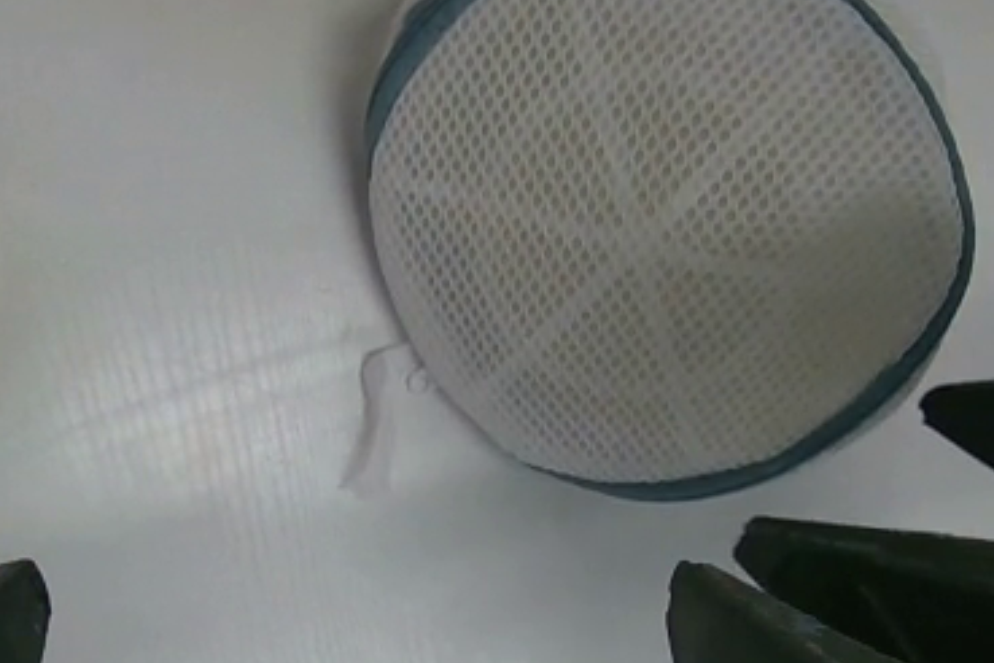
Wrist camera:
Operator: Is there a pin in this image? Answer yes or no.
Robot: No
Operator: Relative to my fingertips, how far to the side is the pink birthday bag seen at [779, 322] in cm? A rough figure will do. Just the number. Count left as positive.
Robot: Not in view
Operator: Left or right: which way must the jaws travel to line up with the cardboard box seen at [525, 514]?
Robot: Not in frame
